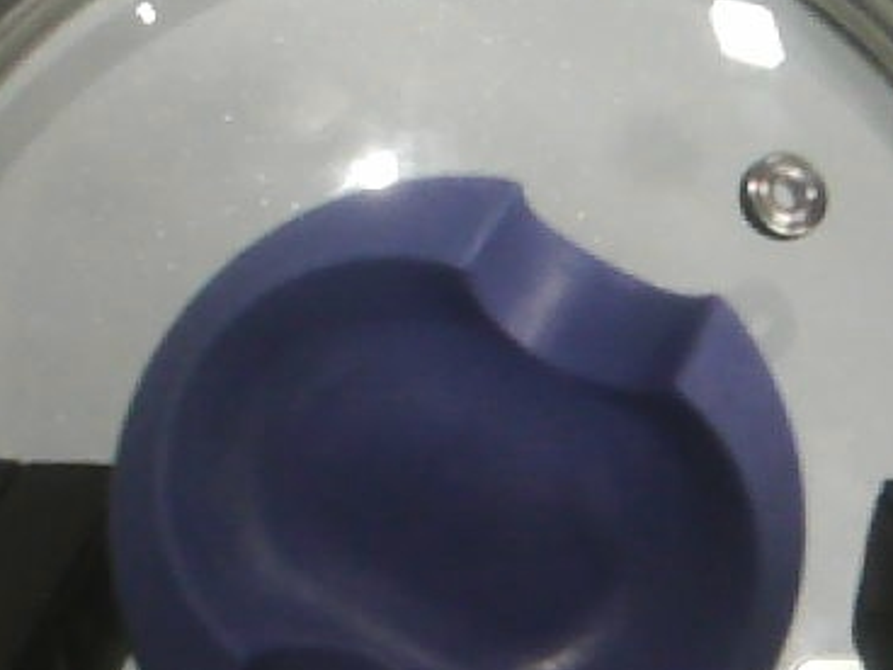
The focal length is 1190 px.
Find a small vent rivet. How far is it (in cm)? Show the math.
Location: (785, 192)
Opposite edges: (738, 196), (826, 196)
Apparent size = 826 - 738 = 88 px
Actual size: about 1.1 cm
Depth = focal length * actual size / apparent size = 1190 * 1.1 / 88 = 14.9 cm
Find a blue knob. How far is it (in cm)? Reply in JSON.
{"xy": [464, 569], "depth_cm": 10.5}
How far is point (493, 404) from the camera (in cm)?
10.6
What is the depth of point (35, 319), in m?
0.155
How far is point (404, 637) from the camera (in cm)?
10.4
